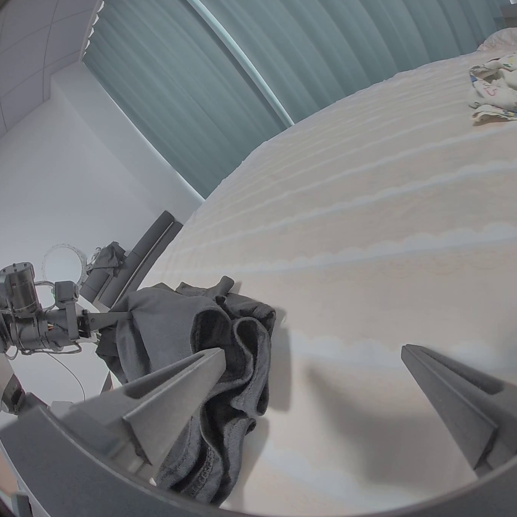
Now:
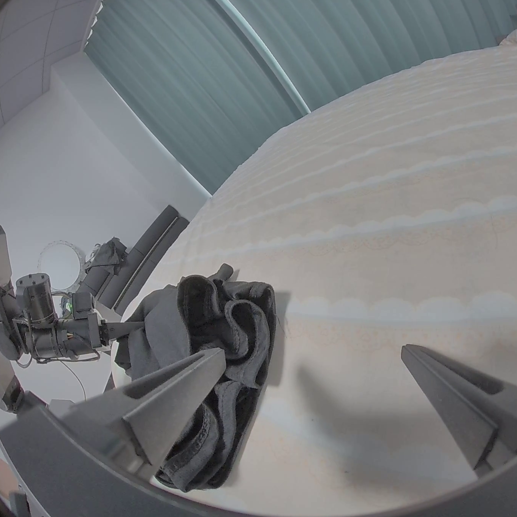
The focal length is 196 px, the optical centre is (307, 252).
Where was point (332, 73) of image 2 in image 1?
[313, 86]
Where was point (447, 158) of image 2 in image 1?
[314, 210]
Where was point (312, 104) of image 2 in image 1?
[295, 116]
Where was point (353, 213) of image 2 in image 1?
[246, 254]
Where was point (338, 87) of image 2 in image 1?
[320, 100]
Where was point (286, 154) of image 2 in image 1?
[250, 179]
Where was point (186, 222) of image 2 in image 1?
[180, 226]
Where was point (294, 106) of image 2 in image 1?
[278, 118]
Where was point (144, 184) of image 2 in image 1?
[142, 191]
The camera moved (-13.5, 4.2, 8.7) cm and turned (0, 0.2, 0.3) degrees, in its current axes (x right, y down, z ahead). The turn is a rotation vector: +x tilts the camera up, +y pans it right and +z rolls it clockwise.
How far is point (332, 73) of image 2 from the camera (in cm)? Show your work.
Match in image 1: (313, 86)
Lens distortion: too large to triangulate
Depth by eye ≈ 102.1 cm
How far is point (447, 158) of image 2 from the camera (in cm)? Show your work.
Match in image 1: (314, 210)
Lens distortion: too large to triangulate
Depth by eye ≈ 16.2 cm
